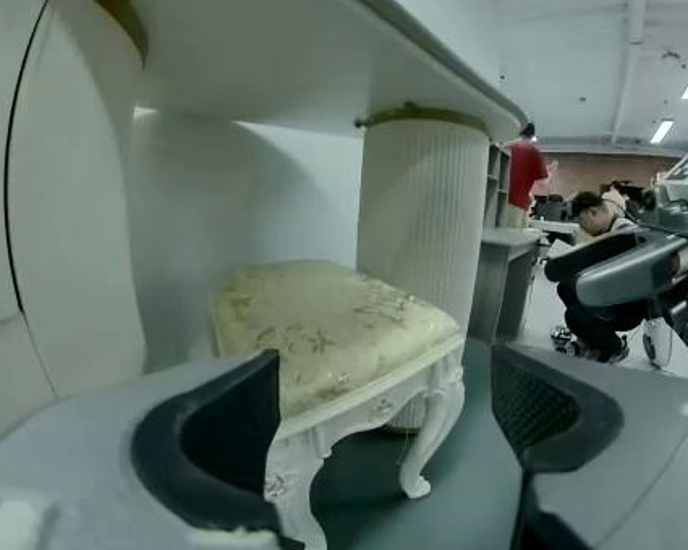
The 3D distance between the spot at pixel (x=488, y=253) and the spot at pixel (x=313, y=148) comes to 32 inches.
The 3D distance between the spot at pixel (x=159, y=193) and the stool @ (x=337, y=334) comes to 21 inches.
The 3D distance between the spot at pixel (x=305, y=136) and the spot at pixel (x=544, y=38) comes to 124 inches.
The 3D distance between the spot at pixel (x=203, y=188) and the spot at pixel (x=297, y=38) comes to 18 inches.
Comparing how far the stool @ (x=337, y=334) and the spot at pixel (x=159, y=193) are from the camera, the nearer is the stool @ (x=337, y=334).
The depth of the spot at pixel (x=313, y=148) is 27 inches.
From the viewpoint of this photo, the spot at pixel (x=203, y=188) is 21 inches away.
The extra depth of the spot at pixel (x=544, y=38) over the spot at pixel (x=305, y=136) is 26 inches.
